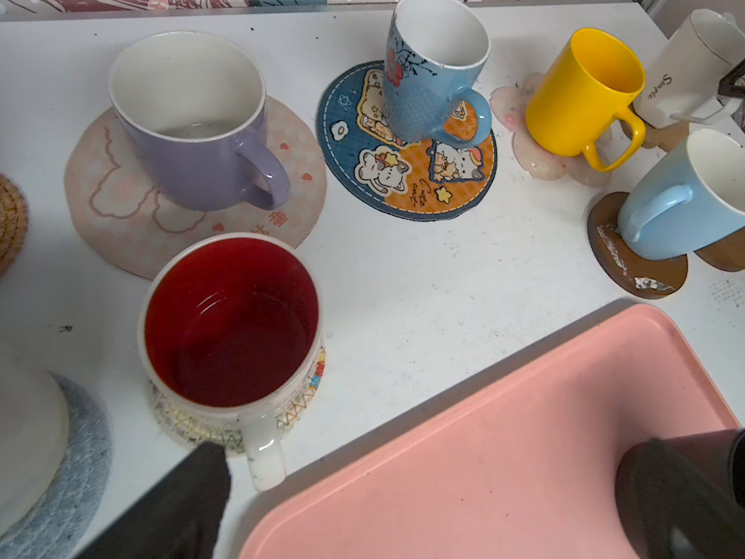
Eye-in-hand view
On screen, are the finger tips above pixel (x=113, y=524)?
yes
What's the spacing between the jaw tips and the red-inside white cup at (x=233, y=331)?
about 8.7 in
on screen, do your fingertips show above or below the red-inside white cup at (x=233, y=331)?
below
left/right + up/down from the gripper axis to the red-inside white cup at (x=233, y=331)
left by 5.0 in, down by 3.9 in
